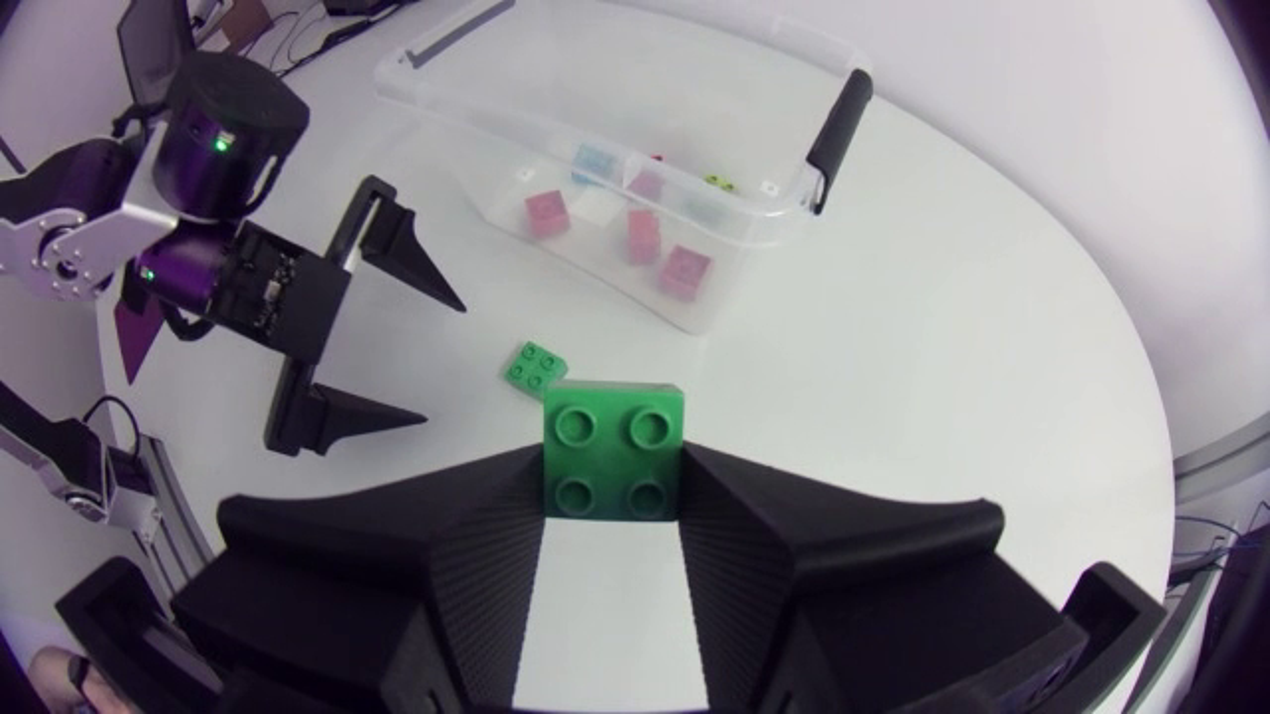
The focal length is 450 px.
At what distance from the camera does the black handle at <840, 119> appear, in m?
It's about 0.178 m away.
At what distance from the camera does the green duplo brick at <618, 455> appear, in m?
It's about 0.095 m away.
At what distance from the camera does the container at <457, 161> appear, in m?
It's about 0.306 m away.
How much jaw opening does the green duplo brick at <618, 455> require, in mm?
Roughly 30 mm.
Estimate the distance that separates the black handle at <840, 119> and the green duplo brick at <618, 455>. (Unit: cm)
18.6 cm
